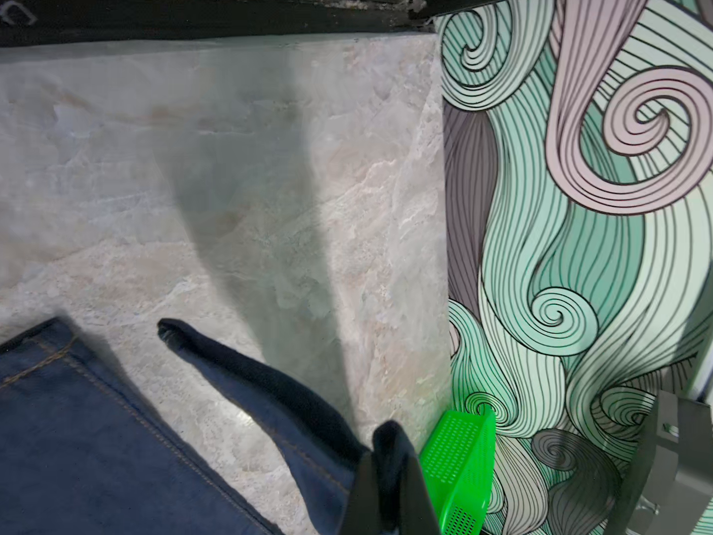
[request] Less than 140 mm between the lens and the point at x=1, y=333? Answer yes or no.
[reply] no
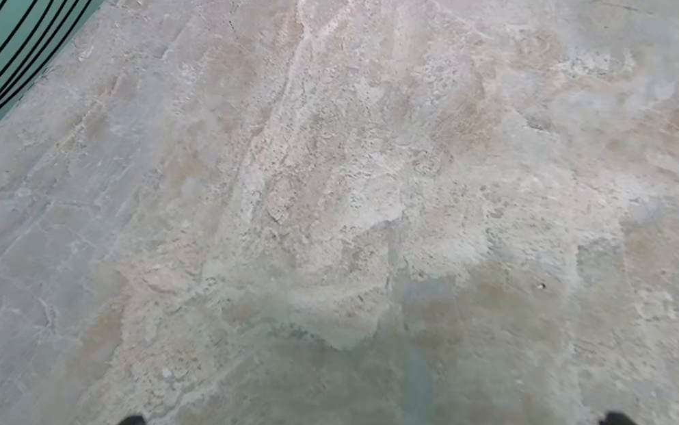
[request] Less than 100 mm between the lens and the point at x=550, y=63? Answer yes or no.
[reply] no
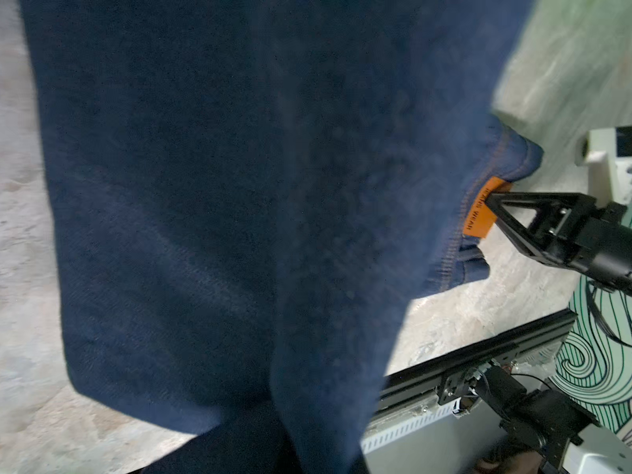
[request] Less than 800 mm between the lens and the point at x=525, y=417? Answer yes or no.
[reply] yes
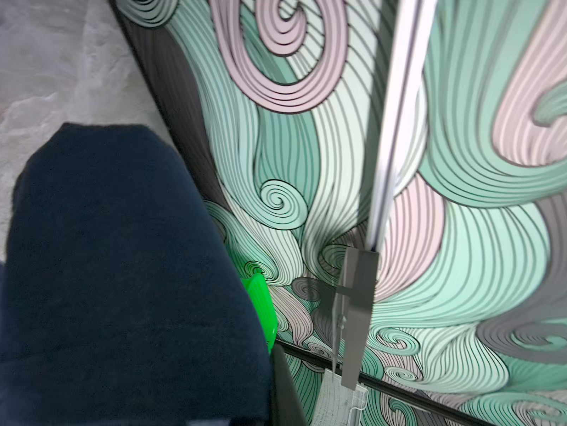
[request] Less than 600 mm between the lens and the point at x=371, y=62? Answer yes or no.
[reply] yes
